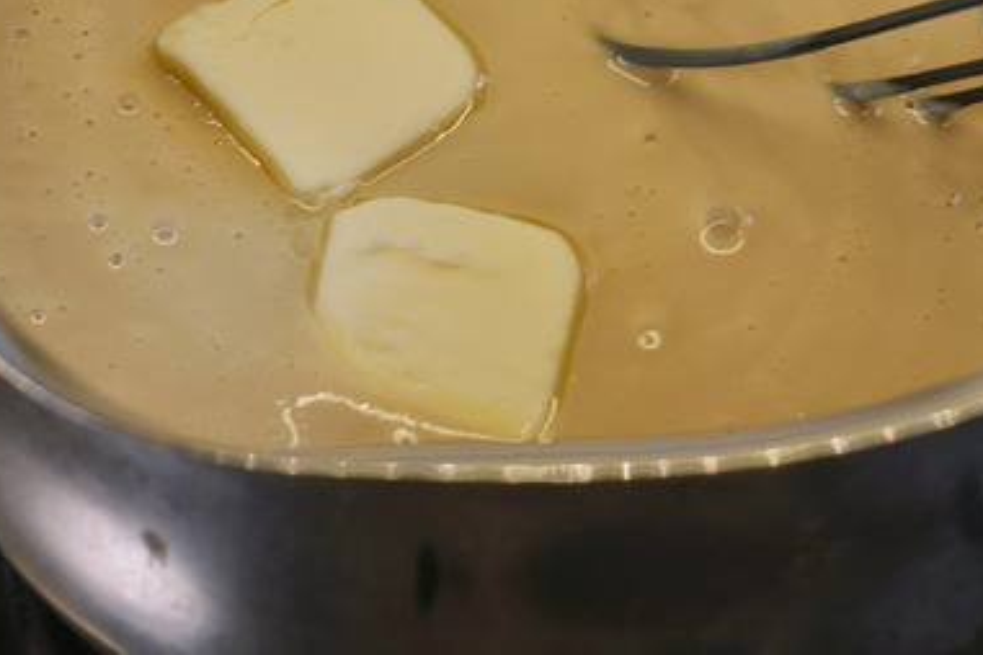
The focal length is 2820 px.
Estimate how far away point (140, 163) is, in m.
0.36
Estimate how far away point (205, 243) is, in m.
0.36
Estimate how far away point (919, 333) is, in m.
0.35
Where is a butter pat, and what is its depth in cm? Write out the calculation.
Position in the image: (323, 68)
Edges: (156, 45), (476, 86)
Apparent span = √((476 - 156)² + (86 - 45)²) = 323 px
Physical span ≈ 4.2 cm
Depth = focal length × physical span / apparent span = 2820 × 4.2 / 323 = 36.7 cm
